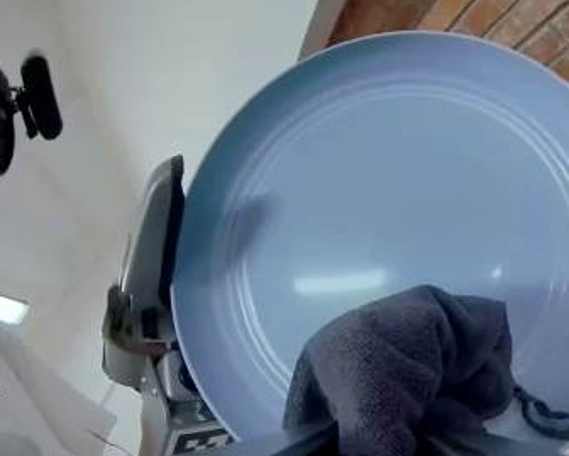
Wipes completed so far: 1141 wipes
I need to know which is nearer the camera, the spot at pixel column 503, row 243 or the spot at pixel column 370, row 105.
The spot at pixel column 503, row 243.
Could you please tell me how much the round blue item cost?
Sorry, the photo can't tell.
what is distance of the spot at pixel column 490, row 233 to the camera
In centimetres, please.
Approx. 11.7 cm.
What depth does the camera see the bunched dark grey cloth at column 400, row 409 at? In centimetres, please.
Approx. 6.7 cm.
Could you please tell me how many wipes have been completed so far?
1141 wipes
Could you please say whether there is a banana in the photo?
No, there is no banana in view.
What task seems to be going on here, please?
Wiping a plate or dish, it seems.
